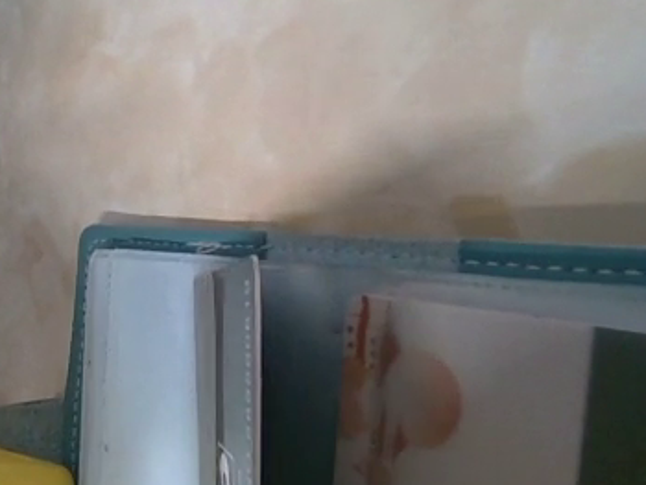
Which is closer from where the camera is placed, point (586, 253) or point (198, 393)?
point (586, 253)

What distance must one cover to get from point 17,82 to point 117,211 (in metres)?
0.065

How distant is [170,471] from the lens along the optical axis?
0.138 metres

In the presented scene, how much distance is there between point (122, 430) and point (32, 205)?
77 millimetres

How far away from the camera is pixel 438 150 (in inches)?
4.38

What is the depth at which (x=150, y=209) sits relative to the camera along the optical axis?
158 millimetres

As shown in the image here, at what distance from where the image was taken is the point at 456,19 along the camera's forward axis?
0.363 ft

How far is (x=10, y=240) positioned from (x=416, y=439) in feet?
0.474

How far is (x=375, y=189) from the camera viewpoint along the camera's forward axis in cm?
11.8

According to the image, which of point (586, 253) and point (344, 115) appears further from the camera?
point (344, 115)

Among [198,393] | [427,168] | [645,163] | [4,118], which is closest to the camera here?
[645,163]

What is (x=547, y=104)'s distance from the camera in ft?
0.331

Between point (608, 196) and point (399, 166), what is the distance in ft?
0.105

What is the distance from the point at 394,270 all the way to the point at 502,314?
0.80 inches

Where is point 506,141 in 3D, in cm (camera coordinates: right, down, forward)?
(2.5, -1.4, 10.4)

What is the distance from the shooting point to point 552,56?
101mm

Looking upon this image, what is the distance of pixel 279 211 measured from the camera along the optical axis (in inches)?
5.19

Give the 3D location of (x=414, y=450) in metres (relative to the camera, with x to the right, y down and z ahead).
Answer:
(0.013, 0.030, 0.104)

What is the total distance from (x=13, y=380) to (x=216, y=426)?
0.321 feet

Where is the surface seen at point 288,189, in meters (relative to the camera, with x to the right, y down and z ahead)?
(-0.006, -0.009, 0.131)

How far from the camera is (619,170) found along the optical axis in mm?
94

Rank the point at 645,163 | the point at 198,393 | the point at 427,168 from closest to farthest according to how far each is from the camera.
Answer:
the point at 645,163 → the point at 427,168 → the point at 198,393

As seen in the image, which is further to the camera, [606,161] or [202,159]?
[202,159]
